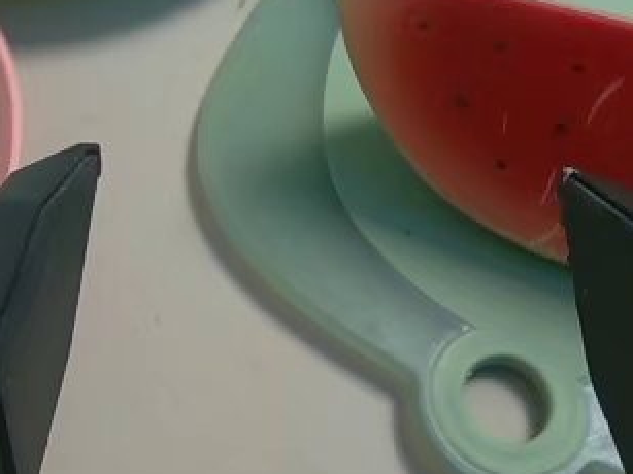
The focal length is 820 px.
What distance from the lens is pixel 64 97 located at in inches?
9.52

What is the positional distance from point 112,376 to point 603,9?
7.40 inches

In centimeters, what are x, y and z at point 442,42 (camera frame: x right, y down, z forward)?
(2.7, -4.2, 17.5)

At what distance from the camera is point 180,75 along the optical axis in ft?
0.81

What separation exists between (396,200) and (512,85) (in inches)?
2.11

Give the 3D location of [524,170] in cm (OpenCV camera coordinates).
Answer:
(4.6, -1.5, 18.5)

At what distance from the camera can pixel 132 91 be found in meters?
0.24

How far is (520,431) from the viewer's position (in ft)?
0.63

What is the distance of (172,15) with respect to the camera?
0.847ft

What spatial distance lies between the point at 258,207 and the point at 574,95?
8.9cm

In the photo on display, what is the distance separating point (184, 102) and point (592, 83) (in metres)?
0.12

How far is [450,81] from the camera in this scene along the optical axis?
0.18m

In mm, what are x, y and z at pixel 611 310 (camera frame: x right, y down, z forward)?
(39, 9, 112)

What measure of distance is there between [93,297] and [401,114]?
9.3cm

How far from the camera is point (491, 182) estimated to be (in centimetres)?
19.0

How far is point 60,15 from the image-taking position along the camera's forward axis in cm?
25.7

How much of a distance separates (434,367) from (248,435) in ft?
0.15

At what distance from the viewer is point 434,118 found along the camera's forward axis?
7.35 inches
